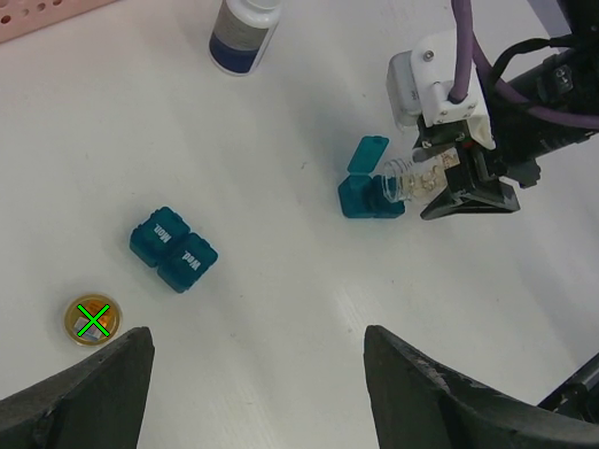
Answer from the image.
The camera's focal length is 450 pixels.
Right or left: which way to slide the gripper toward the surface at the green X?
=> left
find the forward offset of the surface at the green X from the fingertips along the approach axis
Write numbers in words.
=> nine centimetres
